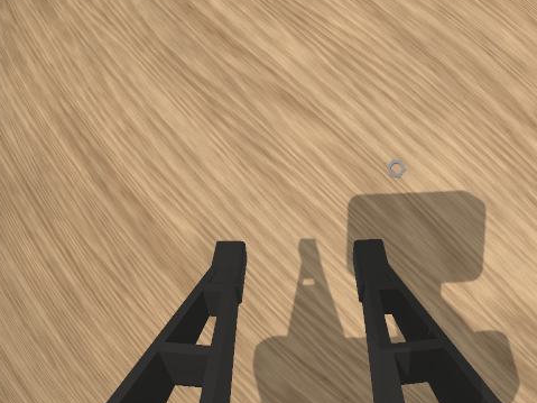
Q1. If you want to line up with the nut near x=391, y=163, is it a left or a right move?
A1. It's right for the nut near x=391, y=163.

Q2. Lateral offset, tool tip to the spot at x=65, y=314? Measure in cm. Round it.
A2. 21 cm to the left, approximately.

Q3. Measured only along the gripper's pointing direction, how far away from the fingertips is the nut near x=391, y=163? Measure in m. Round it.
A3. 0.11 m forward.

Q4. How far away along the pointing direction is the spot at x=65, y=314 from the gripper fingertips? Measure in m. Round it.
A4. Something like 0.10 m.

